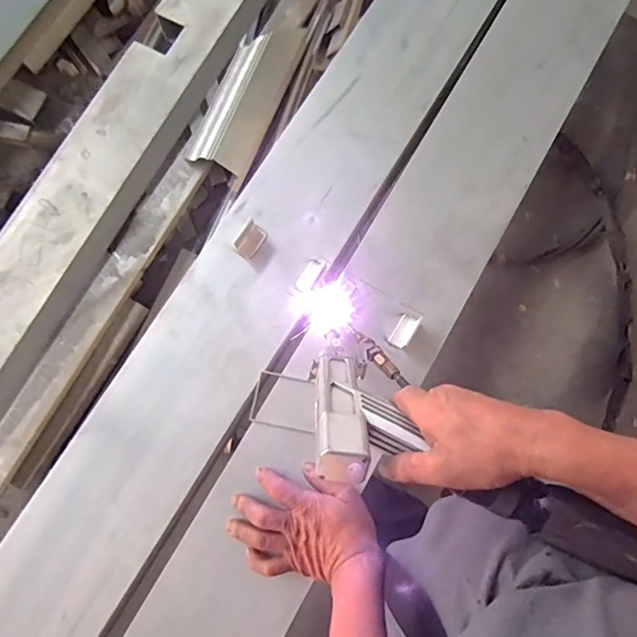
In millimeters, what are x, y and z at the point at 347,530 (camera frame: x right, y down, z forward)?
(30, 220, 477)

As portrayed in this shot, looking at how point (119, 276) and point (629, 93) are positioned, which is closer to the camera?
point (119, 276)

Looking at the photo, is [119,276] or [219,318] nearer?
[219,318]

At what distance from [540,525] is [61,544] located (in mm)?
494

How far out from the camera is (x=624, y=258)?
4.423ft

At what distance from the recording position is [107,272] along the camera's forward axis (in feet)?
4.161

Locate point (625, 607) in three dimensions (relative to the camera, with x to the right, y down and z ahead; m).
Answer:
(0.186, 0.176, 0.279)

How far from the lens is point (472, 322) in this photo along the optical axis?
132.0 centimetres

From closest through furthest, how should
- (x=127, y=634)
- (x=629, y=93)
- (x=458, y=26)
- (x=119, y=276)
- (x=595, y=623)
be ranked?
1. (x=595, y=623)
2. (x=127, y=634)
3. (x=458, y=26)
4. (x=119, y=276)
5. (x=629, y=93)

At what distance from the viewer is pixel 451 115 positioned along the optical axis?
616mm

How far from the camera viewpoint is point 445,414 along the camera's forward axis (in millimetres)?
353

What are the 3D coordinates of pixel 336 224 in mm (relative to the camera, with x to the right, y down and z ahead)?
(23, -119, 584)

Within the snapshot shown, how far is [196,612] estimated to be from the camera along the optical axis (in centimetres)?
50.8

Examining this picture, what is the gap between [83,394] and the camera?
125.2 cm

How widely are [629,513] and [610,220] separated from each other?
1267 mm

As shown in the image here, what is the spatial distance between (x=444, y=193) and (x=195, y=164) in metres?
0.926

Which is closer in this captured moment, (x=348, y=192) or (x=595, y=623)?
(x=595, y=623)

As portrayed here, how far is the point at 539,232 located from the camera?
53.25 inches

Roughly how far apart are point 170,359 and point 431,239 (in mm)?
354

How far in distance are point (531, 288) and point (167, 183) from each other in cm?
108.7

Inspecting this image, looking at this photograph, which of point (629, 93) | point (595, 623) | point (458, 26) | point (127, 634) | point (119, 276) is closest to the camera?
point (595, 623)

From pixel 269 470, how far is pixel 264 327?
168 mm

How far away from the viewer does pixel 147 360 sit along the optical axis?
54.4 centimetres
